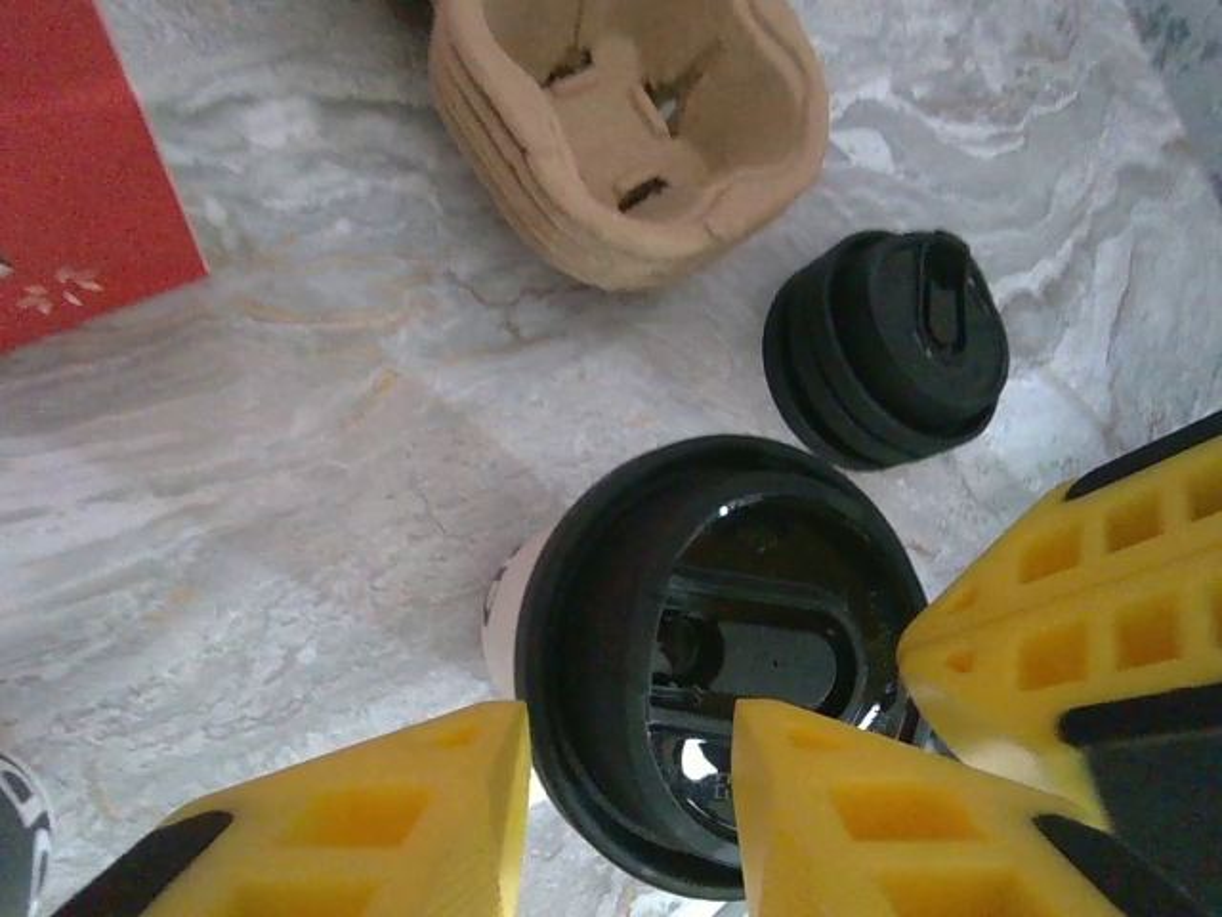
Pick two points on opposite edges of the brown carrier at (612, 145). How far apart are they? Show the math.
Real size ≈ 10.9 cm
Edge pixels: (459, 145), (825, 145)
Apparent size = 825 − 459 = 366 px
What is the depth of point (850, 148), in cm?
32.4
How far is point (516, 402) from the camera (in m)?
0.252
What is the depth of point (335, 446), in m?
0.229
